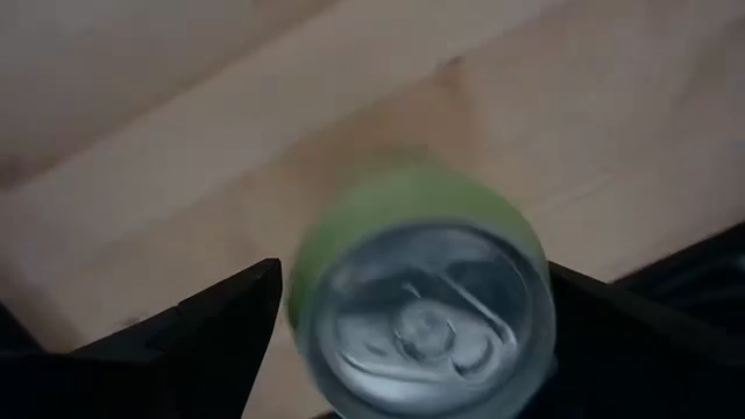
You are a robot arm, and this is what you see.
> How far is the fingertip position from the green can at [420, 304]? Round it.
The green can at [420, 304] is 2 centimeters away.
